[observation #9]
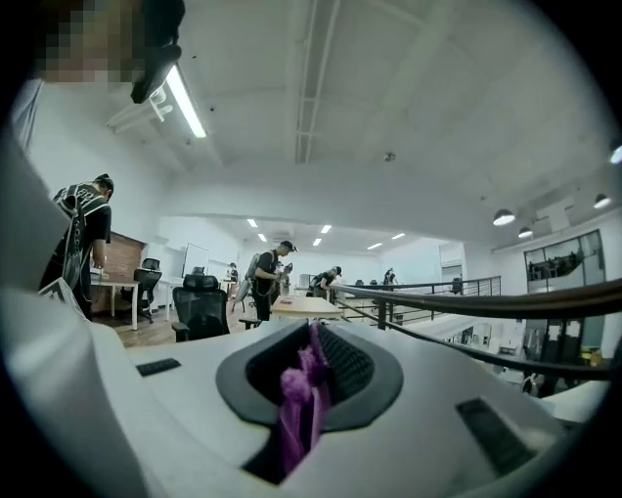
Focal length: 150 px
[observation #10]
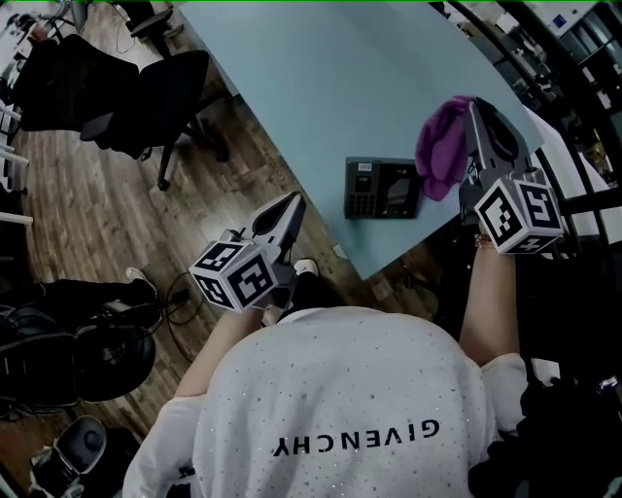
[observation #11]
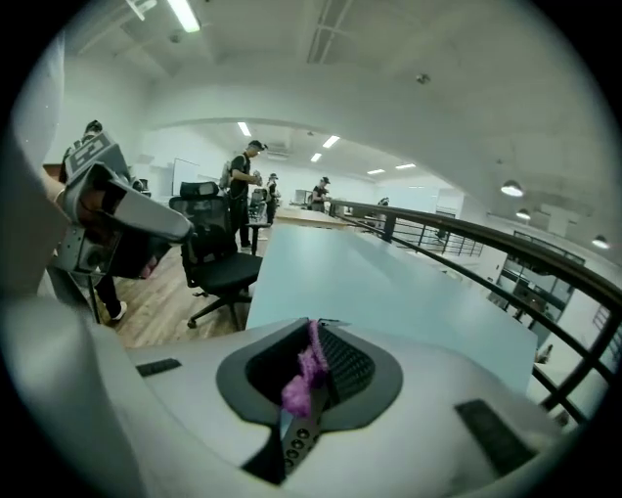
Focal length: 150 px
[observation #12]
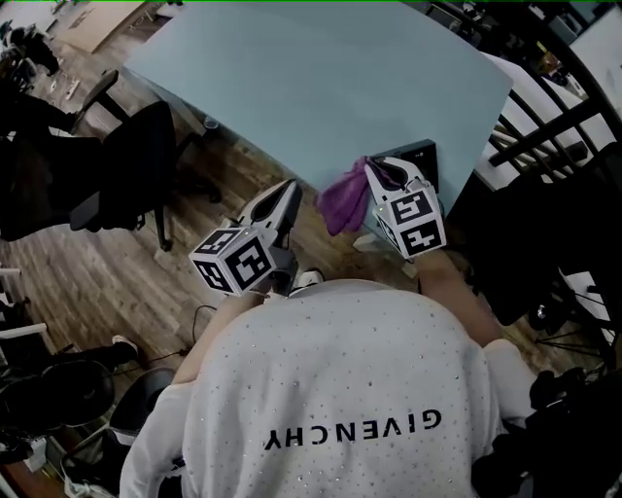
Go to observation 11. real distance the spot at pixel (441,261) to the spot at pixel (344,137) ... 2.5 metres.
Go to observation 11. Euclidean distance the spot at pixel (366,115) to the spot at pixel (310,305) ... 3.1 metres.
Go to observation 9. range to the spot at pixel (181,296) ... 1.1 metres.
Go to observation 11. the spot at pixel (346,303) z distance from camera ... 0.3 metres.
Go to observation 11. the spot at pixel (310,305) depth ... 0.3 metres.
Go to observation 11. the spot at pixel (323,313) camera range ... 0.3 metres.
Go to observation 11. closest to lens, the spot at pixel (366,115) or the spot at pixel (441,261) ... The spot at pixel (441,261).
